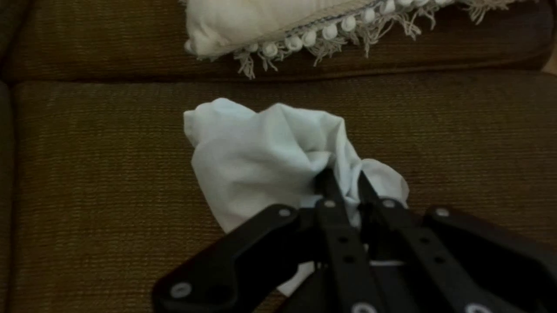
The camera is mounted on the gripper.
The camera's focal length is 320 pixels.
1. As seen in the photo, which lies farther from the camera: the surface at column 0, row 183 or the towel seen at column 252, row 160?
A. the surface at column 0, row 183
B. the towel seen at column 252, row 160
A
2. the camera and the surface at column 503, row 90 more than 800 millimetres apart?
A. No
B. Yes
A
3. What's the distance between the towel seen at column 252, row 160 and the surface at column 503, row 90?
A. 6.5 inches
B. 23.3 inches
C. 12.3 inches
C
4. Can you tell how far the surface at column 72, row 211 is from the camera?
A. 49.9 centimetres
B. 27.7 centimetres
B
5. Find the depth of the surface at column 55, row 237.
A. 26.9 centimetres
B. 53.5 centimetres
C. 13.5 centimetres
A
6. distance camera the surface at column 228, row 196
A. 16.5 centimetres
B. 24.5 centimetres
A
